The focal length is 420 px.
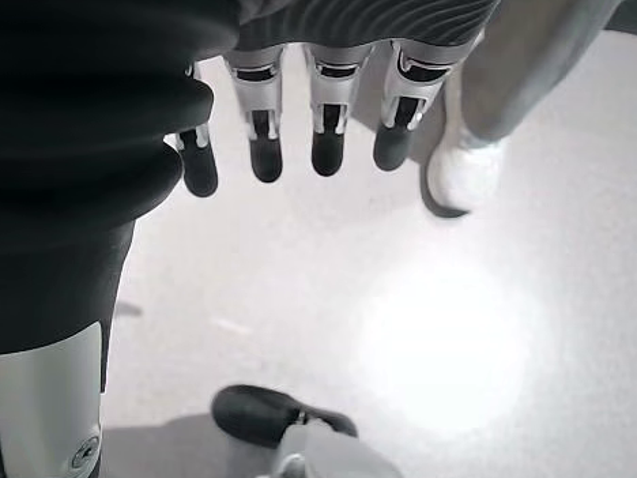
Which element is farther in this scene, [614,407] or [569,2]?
[614,407]

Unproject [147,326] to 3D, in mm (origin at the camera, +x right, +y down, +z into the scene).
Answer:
(-253, 130, 612)

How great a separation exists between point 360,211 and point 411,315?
176 millimetres

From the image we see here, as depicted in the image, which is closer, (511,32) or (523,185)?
(511,32)

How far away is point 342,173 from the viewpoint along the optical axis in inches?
26.79

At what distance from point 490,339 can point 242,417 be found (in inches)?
14.55

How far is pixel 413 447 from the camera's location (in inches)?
23.20

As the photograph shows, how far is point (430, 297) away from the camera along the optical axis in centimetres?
63.9

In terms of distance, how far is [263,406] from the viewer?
571mm

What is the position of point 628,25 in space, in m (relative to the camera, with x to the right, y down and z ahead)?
(0.549, -0.380, 0.770)

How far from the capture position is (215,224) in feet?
2.14

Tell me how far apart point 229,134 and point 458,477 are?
0.61m

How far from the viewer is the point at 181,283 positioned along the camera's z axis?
2.064 ft

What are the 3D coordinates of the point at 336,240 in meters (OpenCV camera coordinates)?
(0.027, 0.003, 0.655)

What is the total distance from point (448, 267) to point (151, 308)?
452 millimetres

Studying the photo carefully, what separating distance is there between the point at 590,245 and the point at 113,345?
73.3cm

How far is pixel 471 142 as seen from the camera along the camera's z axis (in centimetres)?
61.0

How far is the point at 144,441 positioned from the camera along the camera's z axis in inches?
22.65

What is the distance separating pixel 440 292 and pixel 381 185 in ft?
0.61

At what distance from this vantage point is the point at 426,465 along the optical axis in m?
0.58

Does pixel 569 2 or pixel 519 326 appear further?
pixel 519 326
